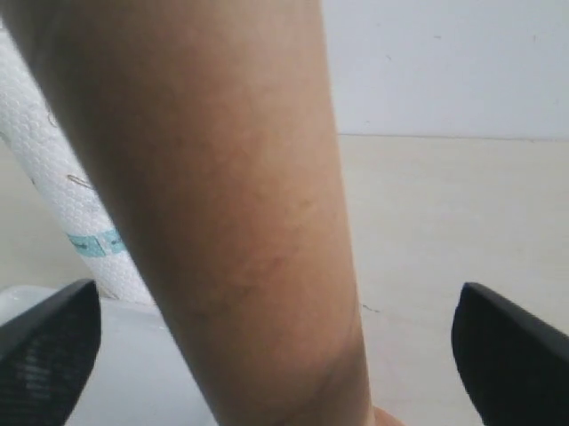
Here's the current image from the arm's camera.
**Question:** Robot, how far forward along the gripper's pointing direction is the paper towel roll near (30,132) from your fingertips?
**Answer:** 16.6 cm along the approach axis.

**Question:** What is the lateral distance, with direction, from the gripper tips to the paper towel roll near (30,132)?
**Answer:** Estimate: 15.2 cm to the left.

